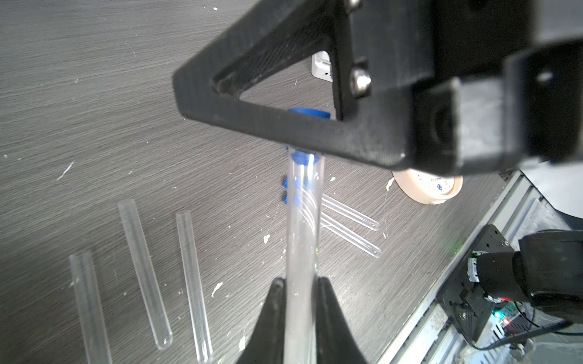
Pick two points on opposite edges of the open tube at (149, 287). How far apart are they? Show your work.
Actual span ≈ 15.3 cm
Edges: (125, 201), (166, 347)
Span in the image = √((166 − 125)² + (347 − 201)²) = 152 px
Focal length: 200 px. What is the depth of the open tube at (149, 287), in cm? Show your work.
Depth = focal length × actual span ÷ span in the image = 200 × 15.3 ÷ 152 = 20.1 cm
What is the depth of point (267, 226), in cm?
27.5
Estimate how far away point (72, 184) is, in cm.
22.9
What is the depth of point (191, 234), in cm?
24.4
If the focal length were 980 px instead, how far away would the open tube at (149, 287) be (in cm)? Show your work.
Depth = focal length × actual span ÷ span in the image = 980 × 15.3 ÷ 152 = 98.6 cm
